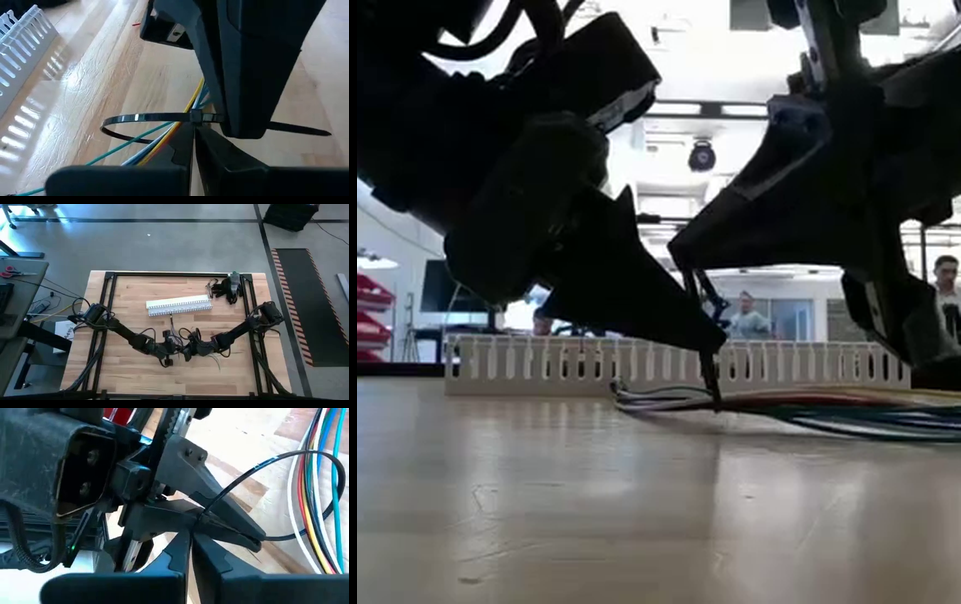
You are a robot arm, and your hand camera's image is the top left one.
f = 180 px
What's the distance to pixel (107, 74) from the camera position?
21.3 centimeters
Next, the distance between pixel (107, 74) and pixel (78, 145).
8.9 centimeters
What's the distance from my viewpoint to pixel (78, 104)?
19.2 centimeters
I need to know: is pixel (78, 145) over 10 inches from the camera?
no
